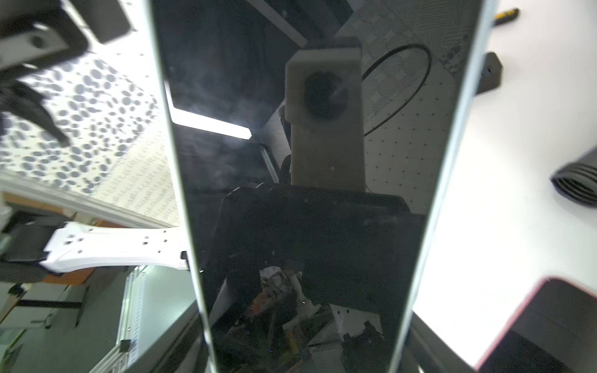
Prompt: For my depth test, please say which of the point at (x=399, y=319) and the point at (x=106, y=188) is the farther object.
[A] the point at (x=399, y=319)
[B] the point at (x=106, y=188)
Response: [B] the point at (x=106, y=188)

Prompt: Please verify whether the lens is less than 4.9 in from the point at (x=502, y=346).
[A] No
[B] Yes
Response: [A] No

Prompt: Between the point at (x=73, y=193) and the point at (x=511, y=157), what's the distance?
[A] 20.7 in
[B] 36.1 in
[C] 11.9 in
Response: [B] 36.1 in

